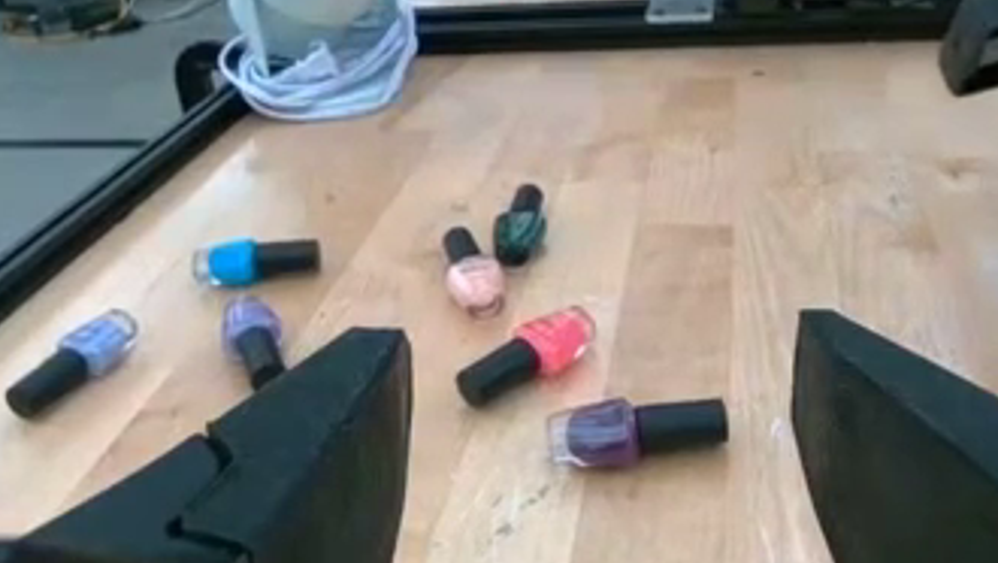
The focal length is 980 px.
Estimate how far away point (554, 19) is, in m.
0.783
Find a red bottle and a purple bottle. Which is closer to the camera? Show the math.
Red bottle: pixel (548, 343), depth ≈ 39.4 cm
Purple bottle: pixel (603, 434), depth ≈ 34.2 cm
Depths: 34.2 < 39.4
Answer: purple bottle
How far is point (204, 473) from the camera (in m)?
0.068
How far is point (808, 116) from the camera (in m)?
0.608
